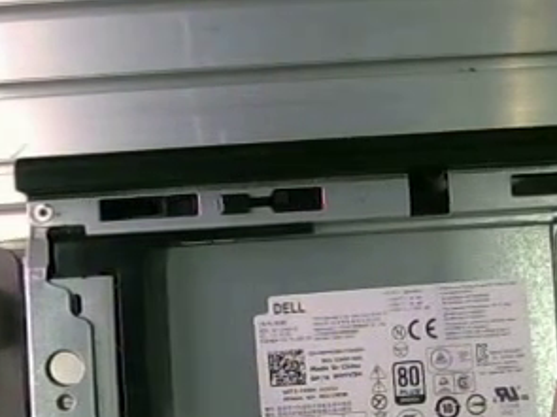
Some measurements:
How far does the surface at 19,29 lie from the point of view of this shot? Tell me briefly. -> 379mm.
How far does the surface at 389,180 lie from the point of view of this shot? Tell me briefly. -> Depth: 205mm.
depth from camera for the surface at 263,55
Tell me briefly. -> Roughly 382mm.
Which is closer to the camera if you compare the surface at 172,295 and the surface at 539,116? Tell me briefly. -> Closer: the surface at 172,295
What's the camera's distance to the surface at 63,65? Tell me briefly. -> Maybe 378mm.
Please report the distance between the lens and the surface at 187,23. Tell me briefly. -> Approximately 382mm.
